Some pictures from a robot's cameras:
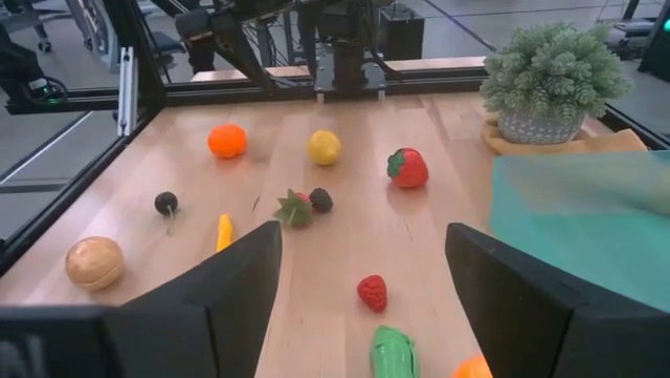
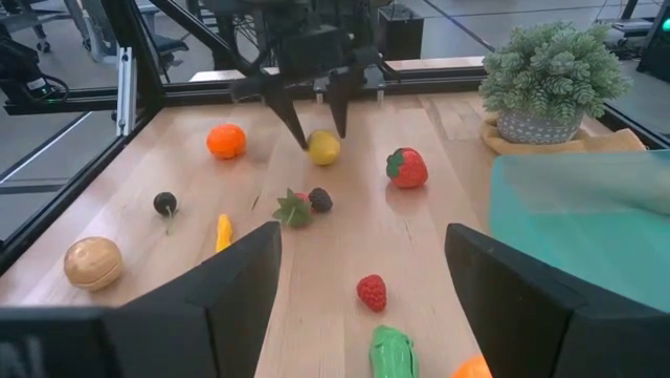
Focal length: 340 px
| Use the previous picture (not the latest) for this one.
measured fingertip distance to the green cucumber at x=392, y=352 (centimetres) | 14 |
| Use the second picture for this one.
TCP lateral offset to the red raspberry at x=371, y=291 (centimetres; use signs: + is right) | +2 |
